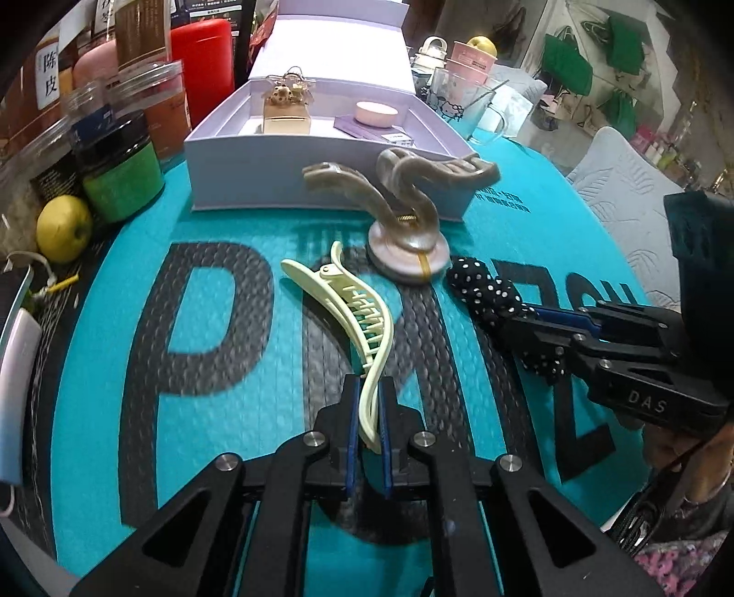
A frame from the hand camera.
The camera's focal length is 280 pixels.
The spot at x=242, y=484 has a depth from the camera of 2.4 in.
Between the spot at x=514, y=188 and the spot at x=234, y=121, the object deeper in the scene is the spot at x=514, y=188.
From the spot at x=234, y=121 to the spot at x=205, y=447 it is 11.6 in.
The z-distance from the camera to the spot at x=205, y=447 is 3.8 in.
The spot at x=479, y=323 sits 6.6 in from the camera.
